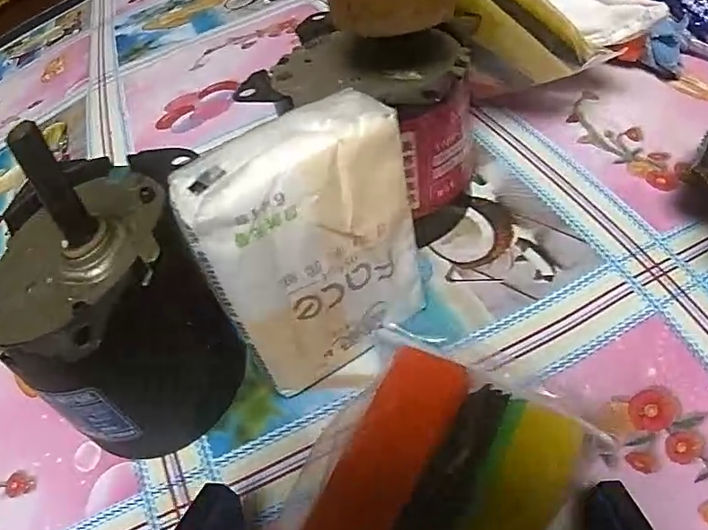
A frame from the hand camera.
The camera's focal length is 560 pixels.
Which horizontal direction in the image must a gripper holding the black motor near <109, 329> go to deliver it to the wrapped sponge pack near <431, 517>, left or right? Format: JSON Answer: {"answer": "right"}
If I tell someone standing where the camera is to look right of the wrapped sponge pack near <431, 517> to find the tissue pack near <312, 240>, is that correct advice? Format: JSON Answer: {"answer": "no"}
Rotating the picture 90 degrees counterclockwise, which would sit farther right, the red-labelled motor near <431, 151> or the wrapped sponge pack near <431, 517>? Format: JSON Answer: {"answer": "the wrapped sponge pack"}
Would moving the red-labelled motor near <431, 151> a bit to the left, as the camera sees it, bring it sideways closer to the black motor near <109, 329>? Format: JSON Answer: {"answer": "yes"}
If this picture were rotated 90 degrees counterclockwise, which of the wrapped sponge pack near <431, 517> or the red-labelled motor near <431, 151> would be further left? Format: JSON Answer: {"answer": "the red-labelled motor"}
